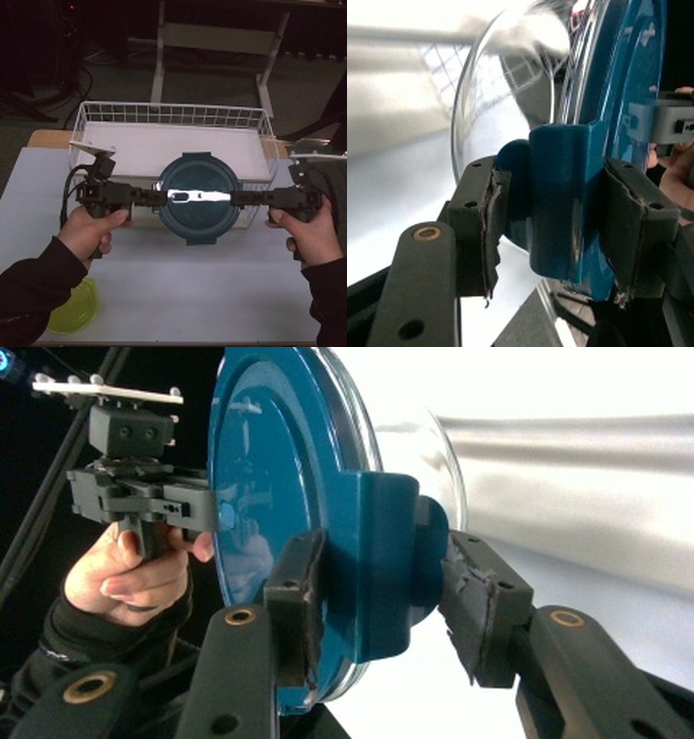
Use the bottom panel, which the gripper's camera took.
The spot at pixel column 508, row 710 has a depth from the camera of 280 mm.
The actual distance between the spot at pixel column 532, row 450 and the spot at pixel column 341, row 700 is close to 331 mm.
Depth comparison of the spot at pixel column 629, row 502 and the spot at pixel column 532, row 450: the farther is the spot at pixel column 532, row 450.
